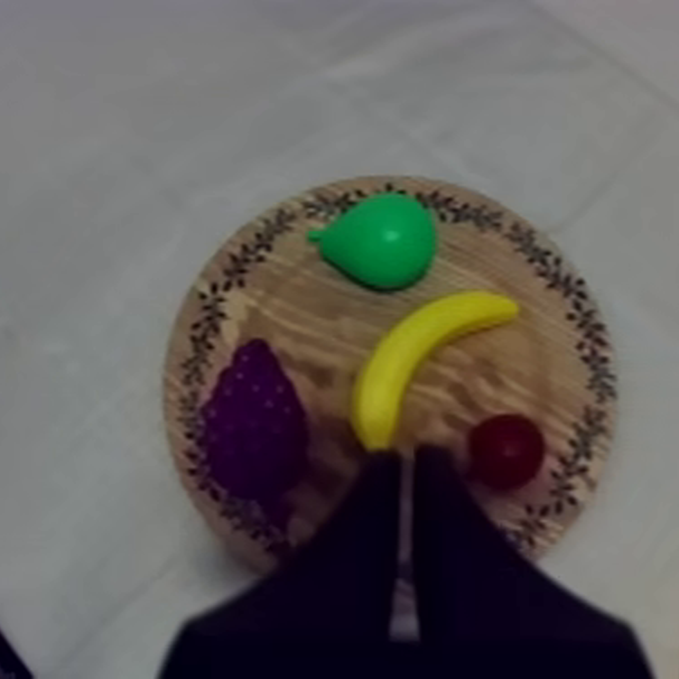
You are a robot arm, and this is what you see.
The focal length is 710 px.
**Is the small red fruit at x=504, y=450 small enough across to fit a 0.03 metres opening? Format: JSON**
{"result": false}

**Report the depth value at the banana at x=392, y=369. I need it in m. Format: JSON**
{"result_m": 0.440}

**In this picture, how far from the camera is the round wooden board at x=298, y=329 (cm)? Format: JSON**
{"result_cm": 48.0}

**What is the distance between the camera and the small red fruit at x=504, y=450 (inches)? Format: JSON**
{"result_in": 16.6}

